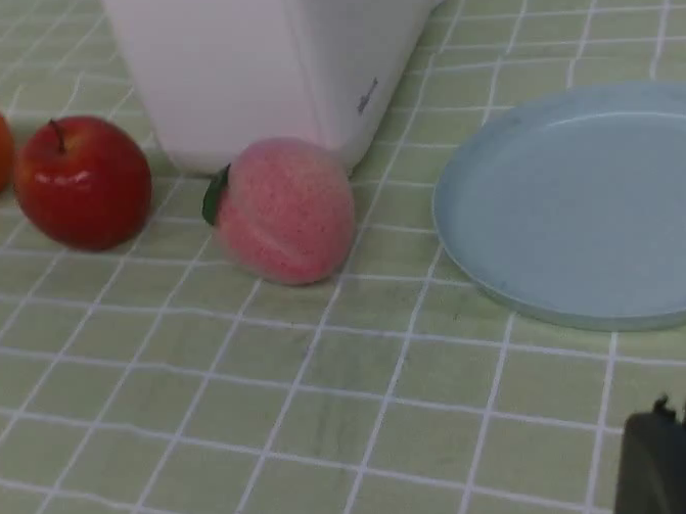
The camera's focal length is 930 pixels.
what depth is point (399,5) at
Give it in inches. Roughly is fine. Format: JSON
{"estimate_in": 23}
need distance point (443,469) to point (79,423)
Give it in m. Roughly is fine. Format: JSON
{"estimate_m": 0.19}
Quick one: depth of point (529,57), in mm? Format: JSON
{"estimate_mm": 617}
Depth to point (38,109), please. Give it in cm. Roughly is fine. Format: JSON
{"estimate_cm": 74}
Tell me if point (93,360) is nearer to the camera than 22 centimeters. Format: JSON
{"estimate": false}
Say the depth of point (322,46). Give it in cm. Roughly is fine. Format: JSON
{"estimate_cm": 49}
